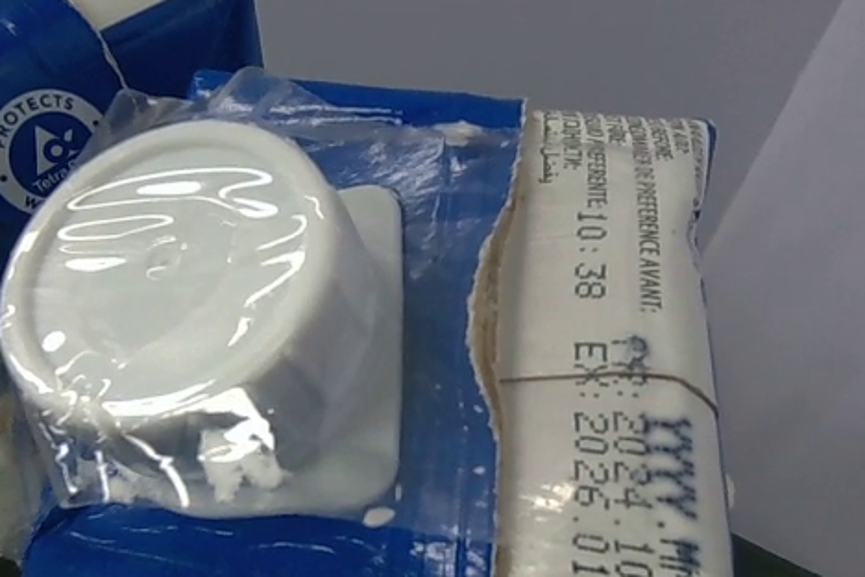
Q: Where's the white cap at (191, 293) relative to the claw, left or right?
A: left
